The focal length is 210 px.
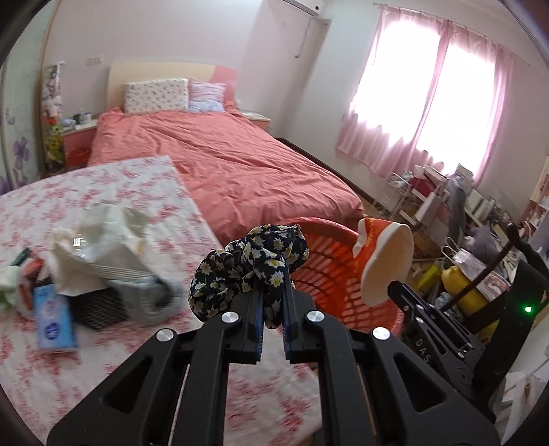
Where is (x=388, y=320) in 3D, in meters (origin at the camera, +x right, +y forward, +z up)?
(0.195, 0.296, -0.165)

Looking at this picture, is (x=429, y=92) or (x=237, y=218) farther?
(x=429, y=92)

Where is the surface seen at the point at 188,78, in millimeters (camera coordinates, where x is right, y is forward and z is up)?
(-916, 1749, 1573)

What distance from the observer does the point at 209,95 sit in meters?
1.934

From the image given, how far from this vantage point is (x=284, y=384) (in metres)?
0.164

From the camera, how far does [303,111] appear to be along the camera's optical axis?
9.316 ft

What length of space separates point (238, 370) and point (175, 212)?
24.9 cm

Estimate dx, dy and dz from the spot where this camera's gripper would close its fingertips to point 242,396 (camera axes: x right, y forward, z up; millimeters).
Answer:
(-29, 14, -123)

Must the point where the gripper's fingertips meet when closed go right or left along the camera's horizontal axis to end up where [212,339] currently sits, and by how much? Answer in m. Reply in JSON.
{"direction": "left", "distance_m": 0.021}

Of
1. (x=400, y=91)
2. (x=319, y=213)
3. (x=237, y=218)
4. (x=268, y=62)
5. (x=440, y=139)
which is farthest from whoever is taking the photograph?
(x=268, y=62)

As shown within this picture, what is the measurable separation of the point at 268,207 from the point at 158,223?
58.1 cm

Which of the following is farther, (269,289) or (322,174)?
(322,174)

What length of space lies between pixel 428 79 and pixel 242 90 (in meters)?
2.272

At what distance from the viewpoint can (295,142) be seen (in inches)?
121.82

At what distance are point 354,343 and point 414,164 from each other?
7.775ft

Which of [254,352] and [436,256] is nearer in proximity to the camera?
[254,352]

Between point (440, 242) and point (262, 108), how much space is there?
8.976ft

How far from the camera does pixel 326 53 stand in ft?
7.385

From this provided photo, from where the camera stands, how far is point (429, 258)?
148.3 centimetres

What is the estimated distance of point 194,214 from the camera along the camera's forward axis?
320 millimetres

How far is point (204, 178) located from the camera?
0.903 meters

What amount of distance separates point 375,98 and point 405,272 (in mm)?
2590

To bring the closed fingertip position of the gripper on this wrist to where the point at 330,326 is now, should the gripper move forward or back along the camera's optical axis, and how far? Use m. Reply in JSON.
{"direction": "back", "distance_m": 0.060}

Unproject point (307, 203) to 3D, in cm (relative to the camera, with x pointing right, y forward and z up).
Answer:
(15.3, 96.3, 9.3)

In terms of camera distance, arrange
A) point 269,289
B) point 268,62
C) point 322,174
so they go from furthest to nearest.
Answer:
point 268,62
point 322,174
point 269,289

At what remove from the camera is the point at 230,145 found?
134.8cm

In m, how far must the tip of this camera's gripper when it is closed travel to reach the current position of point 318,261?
0.354
